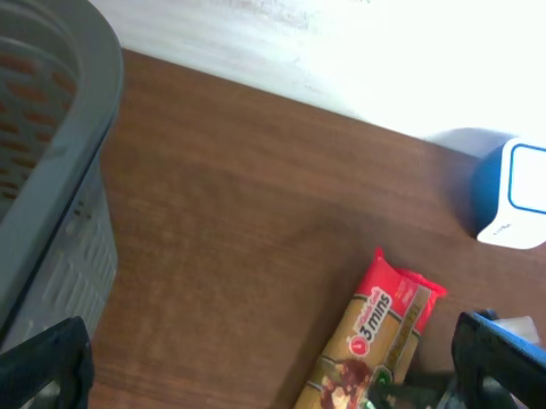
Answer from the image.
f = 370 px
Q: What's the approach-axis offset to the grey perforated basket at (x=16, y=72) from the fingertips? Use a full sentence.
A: In the gripper's forward direction, the gap from the tips to the grey perforated basket measures 17.1cm.
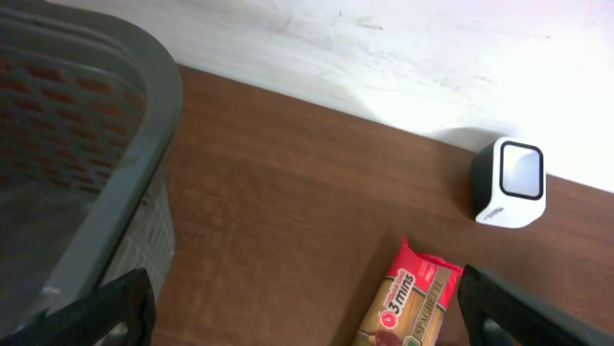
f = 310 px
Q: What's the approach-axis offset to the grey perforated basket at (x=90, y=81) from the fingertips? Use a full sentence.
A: In the gripper's forward direction, the gap from the tips to the grey perforated basket measures 16.5cm.
